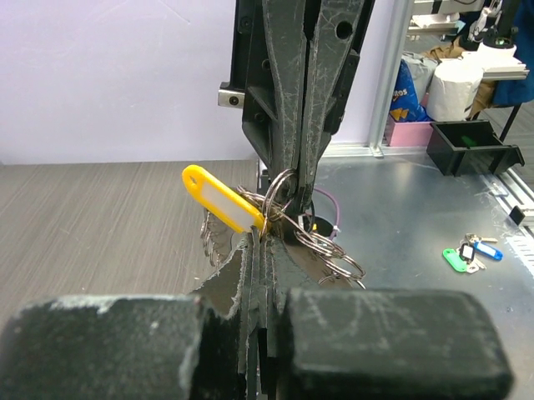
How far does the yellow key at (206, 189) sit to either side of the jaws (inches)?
left: 1.0 inches
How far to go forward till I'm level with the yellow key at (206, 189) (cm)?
~1.8 centimetres
